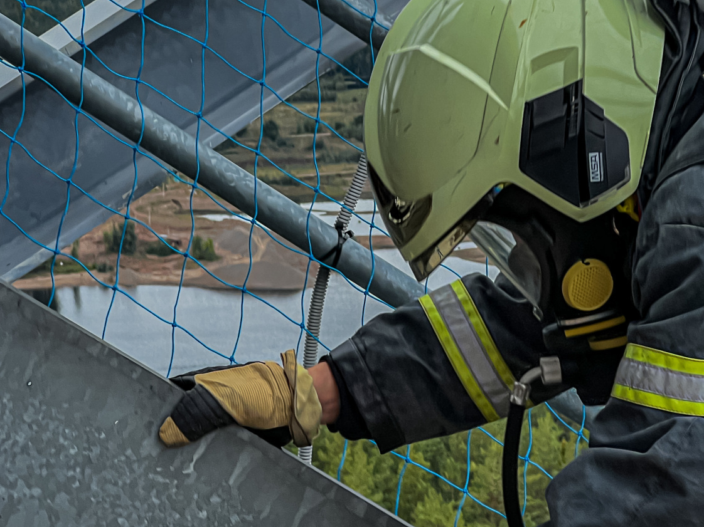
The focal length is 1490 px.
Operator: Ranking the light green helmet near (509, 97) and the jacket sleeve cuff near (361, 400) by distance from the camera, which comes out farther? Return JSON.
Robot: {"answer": "jacket sleeve cuff"}
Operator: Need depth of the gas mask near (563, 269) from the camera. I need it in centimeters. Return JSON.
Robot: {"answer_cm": 135.4}
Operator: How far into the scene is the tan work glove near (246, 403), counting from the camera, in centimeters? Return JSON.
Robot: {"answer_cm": 141.8}
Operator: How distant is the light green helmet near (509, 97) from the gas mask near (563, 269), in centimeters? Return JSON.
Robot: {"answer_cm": 17.1}
